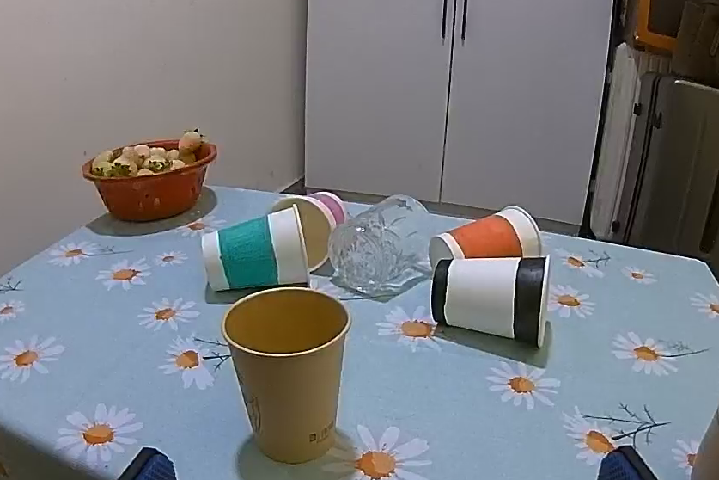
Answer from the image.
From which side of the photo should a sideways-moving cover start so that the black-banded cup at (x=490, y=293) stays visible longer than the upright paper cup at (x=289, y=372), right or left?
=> left
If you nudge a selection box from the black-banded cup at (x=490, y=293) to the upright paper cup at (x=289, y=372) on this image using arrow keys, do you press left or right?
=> left
